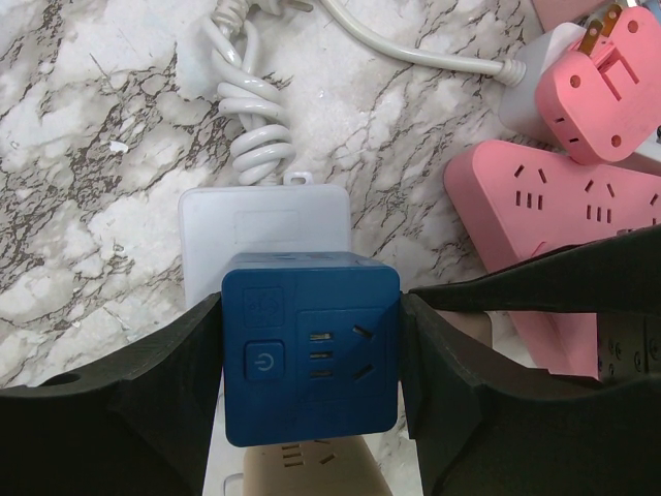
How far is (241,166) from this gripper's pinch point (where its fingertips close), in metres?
0.077

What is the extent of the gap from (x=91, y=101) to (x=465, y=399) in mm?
211

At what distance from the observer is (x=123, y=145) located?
7.83 inches

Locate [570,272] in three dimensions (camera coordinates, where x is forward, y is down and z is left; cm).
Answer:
(12.0, 0.6, -7.0)

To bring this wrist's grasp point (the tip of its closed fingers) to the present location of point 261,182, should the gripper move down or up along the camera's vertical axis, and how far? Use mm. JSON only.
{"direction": "up", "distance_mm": 53}

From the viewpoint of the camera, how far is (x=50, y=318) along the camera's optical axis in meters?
0.200

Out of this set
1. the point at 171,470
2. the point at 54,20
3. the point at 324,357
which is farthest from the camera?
the point at 54,20

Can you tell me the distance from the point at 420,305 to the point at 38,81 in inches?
8.03

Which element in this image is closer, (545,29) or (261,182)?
(261,182)

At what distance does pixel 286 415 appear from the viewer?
131mm

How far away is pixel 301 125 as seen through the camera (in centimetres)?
21.3

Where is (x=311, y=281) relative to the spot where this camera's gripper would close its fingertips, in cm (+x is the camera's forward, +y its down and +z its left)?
(-1.9, -1.0, 0.1)

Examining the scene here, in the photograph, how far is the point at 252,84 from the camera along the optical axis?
186mm

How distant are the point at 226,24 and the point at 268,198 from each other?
0.288ft

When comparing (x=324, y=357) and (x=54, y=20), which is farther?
(x=54, y=20)

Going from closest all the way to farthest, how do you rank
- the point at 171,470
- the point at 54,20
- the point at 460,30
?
1. the point at 171,470
2. the point at 54,20
3. the point at 460,30

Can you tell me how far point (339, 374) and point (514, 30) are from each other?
21.8 centimetres

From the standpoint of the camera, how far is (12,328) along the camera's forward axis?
0.648 feet

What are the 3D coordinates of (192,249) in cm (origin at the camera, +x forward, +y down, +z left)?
(18.1, -0.2, 6.3)

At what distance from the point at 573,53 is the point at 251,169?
0.163 meters

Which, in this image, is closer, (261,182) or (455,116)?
(261,182)

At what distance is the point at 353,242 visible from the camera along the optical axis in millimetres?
224

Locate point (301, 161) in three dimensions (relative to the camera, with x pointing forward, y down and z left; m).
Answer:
(0.215, -0.048, 0.017)

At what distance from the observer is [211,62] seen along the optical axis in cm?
20.2

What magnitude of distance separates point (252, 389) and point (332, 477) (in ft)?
0.171

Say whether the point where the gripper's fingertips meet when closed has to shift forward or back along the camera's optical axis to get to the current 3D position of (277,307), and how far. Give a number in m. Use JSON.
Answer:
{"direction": "back", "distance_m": 0.020}

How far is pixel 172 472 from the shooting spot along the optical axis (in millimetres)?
94
